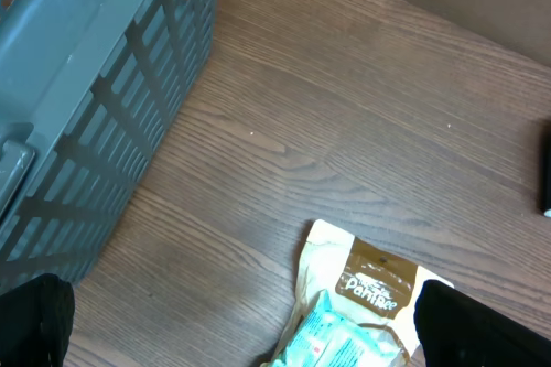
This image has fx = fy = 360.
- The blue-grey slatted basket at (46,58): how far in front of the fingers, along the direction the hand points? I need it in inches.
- 14.3 inches
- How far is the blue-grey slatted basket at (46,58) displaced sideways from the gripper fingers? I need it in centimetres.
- left 22.9 centimetres
